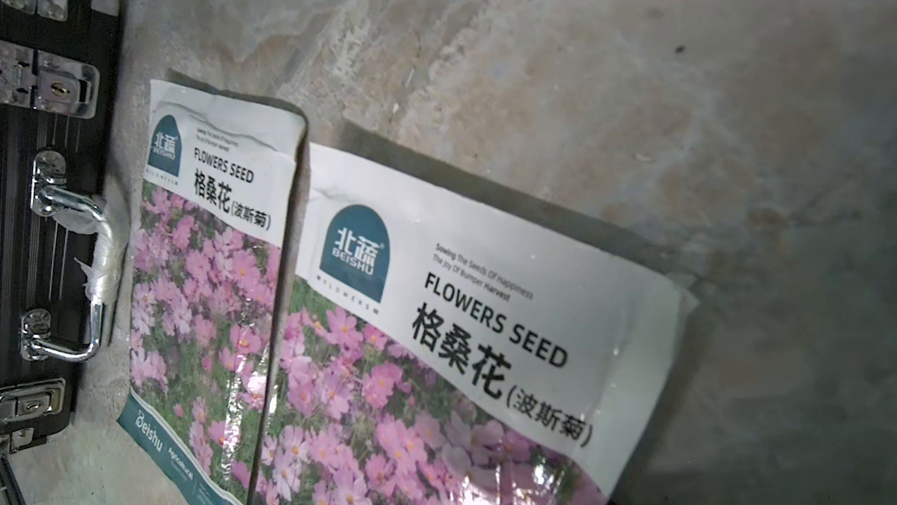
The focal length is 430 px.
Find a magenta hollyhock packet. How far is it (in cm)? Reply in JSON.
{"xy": [221, 148], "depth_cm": 16.7}
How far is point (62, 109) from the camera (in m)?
0.217
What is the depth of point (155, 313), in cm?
20.7
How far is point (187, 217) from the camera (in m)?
0.187
